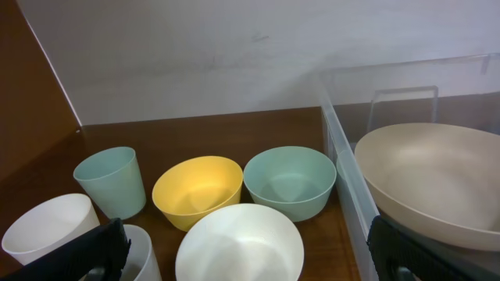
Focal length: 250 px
Measured along the approach axis, the fingertips are short of the white bowl at (242,246) by 132 mm.
The TCP must translate sideways to align with the white bowl at (242,246), by 9 mm left.
Laterally, the mint cup at (291,172) lies away from the gripper tips by 61 mm right.
